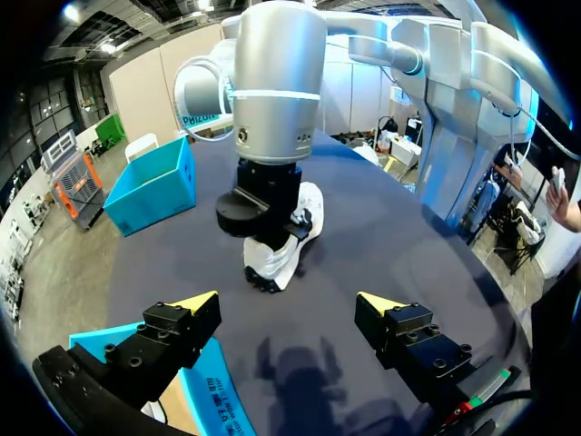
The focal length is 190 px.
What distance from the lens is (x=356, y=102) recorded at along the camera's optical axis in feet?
7.413

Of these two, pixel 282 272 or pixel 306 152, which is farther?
pixel 282 272

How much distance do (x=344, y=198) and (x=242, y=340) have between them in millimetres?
434

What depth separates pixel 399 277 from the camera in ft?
1.115

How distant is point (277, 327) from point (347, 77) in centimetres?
280.2

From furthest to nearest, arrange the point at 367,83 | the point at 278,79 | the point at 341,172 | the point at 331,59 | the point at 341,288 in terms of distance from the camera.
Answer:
the point at 367,83 → the point at 331,59 → the point at 341,172 → the point at 341,288 → the point at 278,79

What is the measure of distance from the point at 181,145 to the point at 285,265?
2.378 ft

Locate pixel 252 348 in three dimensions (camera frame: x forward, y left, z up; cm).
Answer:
(27.3, 6.2, -21.5)

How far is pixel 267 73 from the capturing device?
0.136 m

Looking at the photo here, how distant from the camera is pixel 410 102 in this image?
6.606 ft

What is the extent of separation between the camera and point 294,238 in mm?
332

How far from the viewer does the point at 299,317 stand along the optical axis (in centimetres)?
31.0

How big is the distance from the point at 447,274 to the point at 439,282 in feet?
0.119

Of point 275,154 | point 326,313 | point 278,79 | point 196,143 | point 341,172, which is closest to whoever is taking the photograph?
point 278,79

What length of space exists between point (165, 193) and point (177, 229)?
111 millimetres

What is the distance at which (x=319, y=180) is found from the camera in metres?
0.592

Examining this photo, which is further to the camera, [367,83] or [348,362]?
[367,83]

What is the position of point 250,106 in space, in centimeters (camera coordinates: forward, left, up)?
(16.0, 3.8, 11.2)

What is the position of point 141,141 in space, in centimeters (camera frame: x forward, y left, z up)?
(165.3, 178.6, 98.2)

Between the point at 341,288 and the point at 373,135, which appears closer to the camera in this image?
the point at 341,288

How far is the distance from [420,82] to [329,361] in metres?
0.891

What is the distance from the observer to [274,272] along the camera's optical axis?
335 mm

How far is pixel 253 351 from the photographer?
269mm
